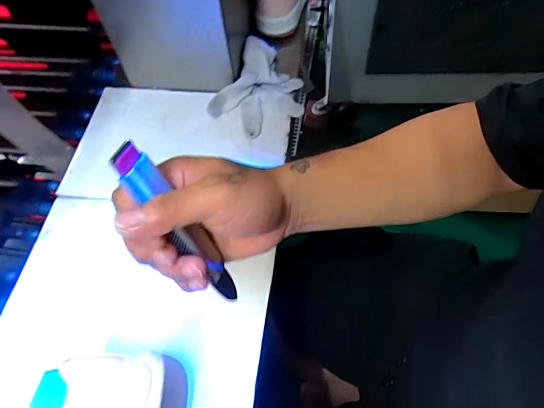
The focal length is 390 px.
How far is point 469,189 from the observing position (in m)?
0.343

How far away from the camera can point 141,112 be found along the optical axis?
580 mm

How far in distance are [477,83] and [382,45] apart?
36.8cm

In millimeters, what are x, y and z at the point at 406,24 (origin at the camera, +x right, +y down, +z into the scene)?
(387, -518, 1112)

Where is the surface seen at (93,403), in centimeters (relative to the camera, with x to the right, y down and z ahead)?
(-14.5, 16.2, 31.3)

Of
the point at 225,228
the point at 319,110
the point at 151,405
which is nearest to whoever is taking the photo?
the point at 225,228

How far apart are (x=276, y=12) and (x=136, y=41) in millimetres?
226

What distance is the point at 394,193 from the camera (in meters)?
0.336

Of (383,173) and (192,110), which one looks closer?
(383,173)

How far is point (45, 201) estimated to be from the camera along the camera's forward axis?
0.555 metres

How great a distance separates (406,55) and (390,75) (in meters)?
0.090

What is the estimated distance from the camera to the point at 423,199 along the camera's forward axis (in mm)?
341

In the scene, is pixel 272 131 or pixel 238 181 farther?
pixel 272 131

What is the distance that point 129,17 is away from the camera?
0.503 metres

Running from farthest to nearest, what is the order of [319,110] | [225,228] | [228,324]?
[319,110] → [228,324] → [225,228]

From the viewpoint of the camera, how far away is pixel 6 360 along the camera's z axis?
39.3 cm

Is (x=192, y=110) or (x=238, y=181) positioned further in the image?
(x=192, y=110)

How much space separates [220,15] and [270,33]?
0.184m

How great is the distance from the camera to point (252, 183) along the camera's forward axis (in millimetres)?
253

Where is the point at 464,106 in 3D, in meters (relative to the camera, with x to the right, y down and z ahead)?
(0.185, -0.093, 0.370)

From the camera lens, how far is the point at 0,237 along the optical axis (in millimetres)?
541

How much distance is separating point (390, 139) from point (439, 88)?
3.755 feet

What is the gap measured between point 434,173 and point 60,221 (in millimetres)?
434
